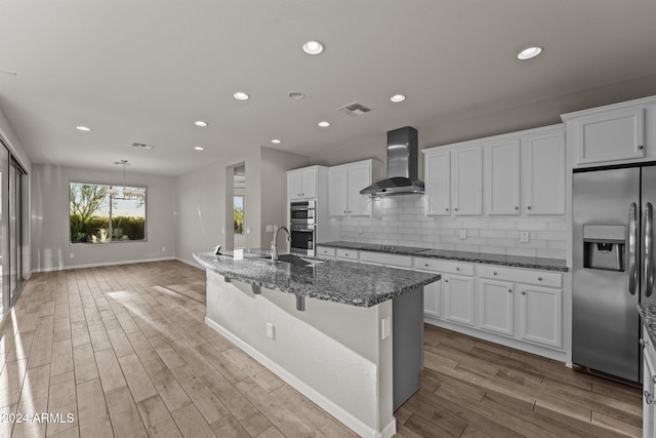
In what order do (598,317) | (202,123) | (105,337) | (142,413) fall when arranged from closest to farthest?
1. (142,413)
2. (598,317)
3. (105,337)
4. (202,123)

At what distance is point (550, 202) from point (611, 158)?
652mm

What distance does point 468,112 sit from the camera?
3641 millimetres

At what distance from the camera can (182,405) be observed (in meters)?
2.13

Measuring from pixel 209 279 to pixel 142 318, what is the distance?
1.22m

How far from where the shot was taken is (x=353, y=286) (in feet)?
6.09

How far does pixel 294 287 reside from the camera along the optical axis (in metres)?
1.85

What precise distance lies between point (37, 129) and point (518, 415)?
661cm

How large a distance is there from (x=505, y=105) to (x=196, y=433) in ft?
13.9

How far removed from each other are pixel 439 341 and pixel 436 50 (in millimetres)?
2828

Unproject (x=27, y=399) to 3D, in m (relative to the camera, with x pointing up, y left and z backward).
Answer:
(-1.34, 2.24, -2.19)

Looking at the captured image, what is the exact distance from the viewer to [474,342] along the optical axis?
320 cm

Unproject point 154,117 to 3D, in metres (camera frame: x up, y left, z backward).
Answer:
(1.32, 2.26, -3.84)

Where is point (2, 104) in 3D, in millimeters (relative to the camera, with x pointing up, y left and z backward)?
(1291, 3661, -3316)

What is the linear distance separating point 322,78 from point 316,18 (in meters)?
0.83

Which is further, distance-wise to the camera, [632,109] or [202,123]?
[202,123]

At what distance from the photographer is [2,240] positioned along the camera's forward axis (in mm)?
3916

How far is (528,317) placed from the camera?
2.90m

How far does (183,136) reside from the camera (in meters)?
4.80

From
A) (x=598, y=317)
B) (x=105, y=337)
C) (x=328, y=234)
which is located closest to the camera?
(x=598, y=317)

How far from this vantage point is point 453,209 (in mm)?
3730

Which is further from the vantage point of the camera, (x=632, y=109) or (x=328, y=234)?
(x=328, y=234)
